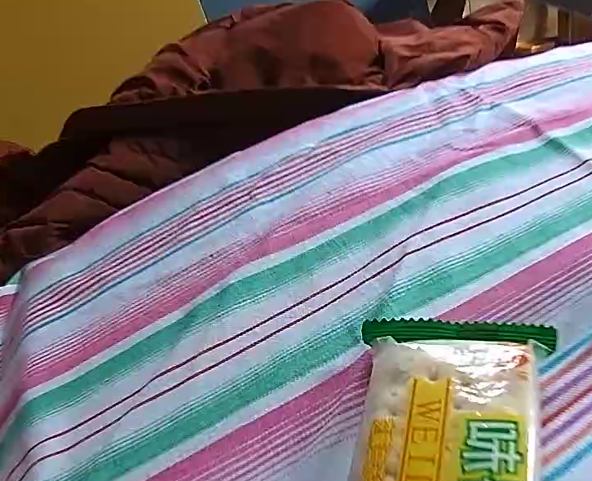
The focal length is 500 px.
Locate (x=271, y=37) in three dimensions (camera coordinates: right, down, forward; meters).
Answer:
(-0.027, -0.173, 0.403)

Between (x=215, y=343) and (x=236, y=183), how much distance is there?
0.364 feet

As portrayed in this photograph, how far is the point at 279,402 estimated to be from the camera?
0.530ft

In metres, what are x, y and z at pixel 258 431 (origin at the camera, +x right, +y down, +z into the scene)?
(-0.013, 0.061, 0.154)

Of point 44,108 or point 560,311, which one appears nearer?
point 560,311

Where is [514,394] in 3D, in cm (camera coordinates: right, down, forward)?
(5.9, 4.1, 12.2)

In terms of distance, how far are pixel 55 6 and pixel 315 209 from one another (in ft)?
2.197

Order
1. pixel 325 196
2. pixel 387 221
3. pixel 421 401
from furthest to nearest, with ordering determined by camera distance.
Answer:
pixel 325 196
pixel 387 221
pixel 421 401

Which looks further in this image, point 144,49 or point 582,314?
point 144,49

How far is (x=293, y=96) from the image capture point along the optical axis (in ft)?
1.174

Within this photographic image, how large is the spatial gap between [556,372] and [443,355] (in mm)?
42

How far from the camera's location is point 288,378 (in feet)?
0.550

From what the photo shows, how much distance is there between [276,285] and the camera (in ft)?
0.671

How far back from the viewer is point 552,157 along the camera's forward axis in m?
0.229

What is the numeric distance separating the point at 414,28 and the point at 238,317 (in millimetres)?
445

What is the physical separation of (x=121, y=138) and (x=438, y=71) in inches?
9.77

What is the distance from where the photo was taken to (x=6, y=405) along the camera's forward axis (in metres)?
0.206

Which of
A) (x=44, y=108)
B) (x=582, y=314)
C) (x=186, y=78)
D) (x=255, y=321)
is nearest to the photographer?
(x=582, y=314)

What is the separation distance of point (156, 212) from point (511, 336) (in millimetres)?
206

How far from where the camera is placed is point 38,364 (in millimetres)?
212

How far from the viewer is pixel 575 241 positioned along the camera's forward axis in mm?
183

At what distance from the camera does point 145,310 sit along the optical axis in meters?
0.218

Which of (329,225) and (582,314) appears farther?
(329,225)
